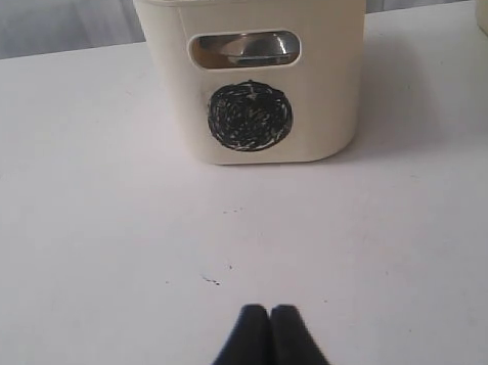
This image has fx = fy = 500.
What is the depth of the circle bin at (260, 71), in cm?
38.8
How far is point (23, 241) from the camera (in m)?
0.387
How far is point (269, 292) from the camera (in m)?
0.318
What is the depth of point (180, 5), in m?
0.336
